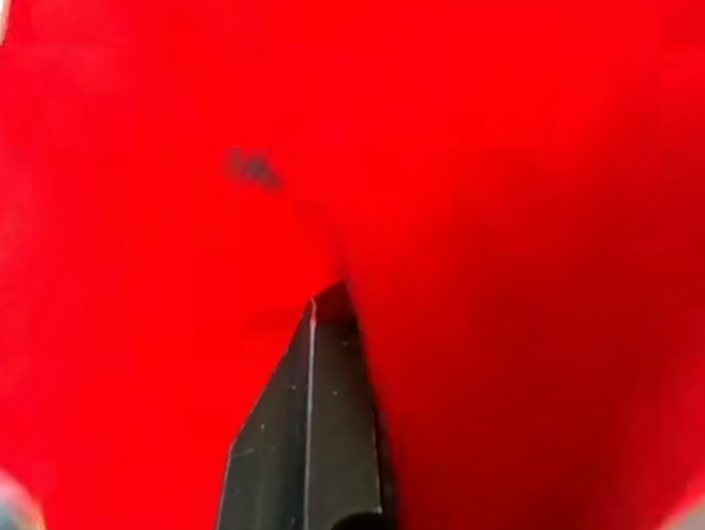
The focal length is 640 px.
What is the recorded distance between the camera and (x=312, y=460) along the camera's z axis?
60mm

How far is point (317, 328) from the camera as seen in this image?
0.074 m

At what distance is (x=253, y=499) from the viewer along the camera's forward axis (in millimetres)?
62

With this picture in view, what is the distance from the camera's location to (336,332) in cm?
7.3

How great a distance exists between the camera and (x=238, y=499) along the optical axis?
0.208 ft

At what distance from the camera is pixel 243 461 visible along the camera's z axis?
0.217ft

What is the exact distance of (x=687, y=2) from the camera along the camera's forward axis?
0.106 m

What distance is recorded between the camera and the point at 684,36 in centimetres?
10.5
